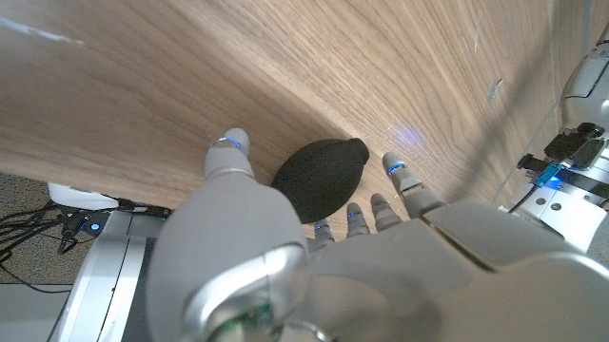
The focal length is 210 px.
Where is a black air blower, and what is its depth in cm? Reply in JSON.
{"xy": [319, 180], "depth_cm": 15.3}
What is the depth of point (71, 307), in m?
0.277
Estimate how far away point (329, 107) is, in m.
0.180
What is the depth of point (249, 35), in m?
0.132
